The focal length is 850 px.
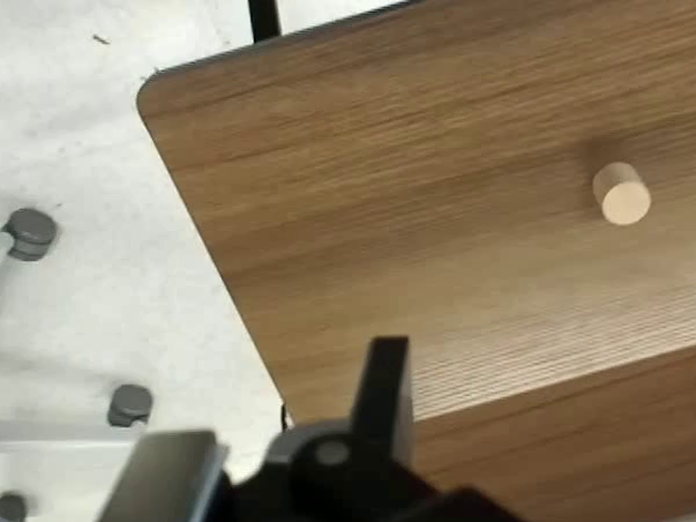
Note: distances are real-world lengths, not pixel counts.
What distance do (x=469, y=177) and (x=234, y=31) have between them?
850 millimetres

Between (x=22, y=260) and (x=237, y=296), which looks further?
(x=22, y=260)

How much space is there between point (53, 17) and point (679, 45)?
3.404 ft

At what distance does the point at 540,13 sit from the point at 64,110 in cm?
103.4

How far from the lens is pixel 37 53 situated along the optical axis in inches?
51.83

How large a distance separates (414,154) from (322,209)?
0.068 meters

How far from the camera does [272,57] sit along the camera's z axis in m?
0.489

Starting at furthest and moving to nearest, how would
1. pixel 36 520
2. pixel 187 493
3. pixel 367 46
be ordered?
1. pixel 36 520
2. pixel 367 46
3. pixel 187 493

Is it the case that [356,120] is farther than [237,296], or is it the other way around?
[237,296]

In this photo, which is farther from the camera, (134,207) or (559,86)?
(134,207)

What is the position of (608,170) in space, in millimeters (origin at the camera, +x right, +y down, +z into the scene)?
(161, -57, 506)

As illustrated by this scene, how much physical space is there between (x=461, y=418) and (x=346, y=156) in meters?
0.223

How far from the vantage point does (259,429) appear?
5.342 ft

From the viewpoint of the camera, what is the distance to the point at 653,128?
49.5 cm

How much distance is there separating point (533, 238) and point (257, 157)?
17.8 centimetres

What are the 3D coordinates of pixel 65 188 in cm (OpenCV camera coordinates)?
(-42.8, -11.1, 141.5)

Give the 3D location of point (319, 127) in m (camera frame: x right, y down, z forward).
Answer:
(-0.015, -0.078, 0.509)

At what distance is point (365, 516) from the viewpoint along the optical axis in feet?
0.333

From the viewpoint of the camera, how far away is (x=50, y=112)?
53.52 inches

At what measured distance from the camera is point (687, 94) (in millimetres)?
483

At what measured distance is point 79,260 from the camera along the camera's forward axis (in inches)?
57.99

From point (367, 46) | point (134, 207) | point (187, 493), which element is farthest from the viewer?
point (134, 207)

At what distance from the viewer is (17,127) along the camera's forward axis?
137.2cm
